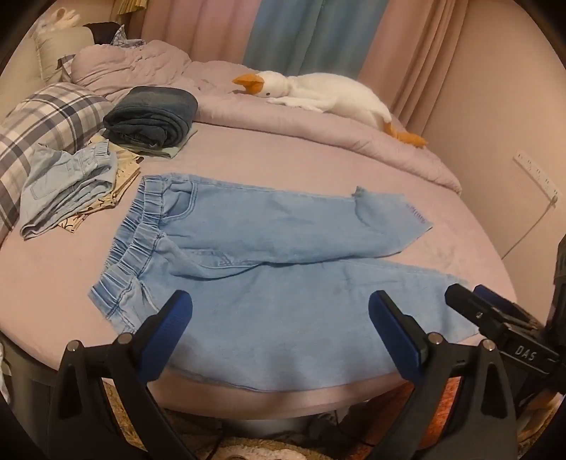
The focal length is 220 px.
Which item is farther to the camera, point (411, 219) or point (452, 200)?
point (452, 200)

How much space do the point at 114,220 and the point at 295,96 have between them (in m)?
0.78

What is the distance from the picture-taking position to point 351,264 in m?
0.33

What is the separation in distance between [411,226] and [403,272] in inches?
6.77

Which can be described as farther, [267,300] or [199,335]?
[267,300]

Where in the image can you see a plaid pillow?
[38,119]

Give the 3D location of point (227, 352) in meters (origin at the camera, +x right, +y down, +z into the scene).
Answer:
(-0.057, 0.126, 0.197)

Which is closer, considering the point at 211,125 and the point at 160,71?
the point at 211,125

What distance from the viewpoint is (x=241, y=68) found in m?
0.91

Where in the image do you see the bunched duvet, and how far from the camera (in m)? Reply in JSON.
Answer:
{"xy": [318, 134], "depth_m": 0.642}

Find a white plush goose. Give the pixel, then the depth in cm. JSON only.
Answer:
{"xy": [318, 91], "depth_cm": 73.7}

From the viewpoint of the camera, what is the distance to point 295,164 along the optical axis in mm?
518

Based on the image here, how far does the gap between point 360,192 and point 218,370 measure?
17.41 inches

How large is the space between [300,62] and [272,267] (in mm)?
1346

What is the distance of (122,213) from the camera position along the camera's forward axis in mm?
283

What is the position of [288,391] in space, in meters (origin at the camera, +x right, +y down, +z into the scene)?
(0.006, 0.168, 0.184)

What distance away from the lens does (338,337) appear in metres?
0.24

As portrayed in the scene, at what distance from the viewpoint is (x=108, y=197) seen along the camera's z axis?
272mm

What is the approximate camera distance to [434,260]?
403 millimetres

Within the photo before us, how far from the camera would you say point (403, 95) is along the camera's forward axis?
121.3 centimetres
